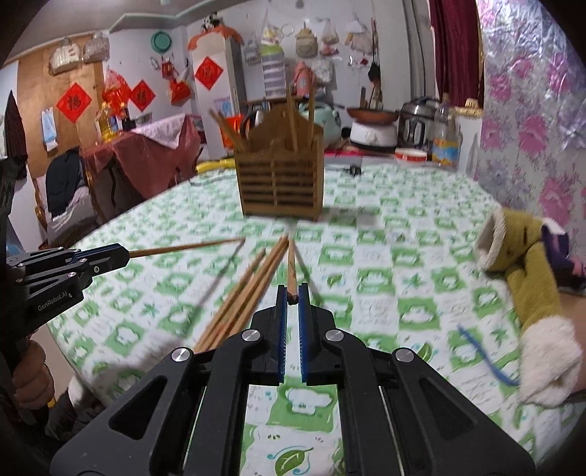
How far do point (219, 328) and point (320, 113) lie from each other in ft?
3.21

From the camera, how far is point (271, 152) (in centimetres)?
34.4

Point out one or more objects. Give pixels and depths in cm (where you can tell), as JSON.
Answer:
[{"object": "blue strip", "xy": [483, 355]}, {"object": "bottle", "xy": [445, 142], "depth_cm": 61.5}, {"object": "olive fleece-lined mitten", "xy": [527, 270]}]

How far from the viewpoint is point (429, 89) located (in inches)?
52.16

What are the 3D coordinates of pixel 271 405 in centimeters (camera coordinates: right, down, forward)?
(-1.6, 12.2, 12.6)

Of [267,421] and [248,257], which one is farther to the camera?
[248,257]

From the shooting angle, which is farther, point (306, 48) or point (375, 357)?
point (306, 48)

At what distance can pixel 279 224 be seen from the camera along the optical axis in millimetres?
373

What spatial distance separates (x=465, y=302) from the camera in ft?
0.60

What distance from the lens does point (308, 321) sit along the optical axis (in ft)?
0.29

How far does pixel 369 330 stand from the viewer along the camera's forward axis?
0.595 ft

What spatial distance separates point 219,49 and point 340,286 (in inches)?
109.66

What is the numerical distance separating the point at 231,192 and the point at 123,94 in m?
2.56

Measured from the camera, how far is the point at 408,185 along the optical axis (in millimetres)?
514

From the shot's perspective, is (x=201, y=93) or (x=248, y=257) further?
(x=201, y=93)

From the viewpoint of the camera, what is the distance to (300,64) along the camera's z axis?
5.790 feet

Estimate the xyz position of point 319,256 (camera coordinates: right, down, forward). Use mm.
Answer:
(33, 28, 287)

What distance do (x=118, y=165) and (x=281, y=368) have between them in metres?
1.81
